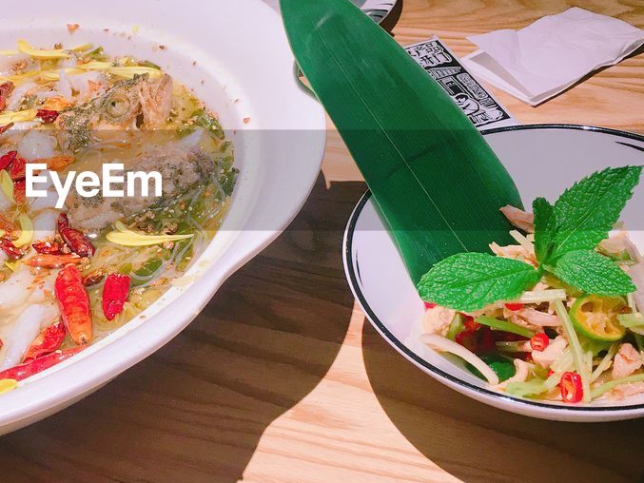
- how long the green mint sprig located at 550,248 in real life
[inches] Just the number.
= 4.0
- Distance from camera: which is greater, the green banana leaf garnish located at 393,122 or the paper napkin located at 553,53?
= paper napkin
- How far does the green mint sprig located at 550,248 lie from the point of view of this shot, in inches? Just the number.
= 16.6
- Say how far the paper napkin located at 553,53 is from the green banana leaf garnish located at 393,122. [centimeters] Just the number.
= 19.2
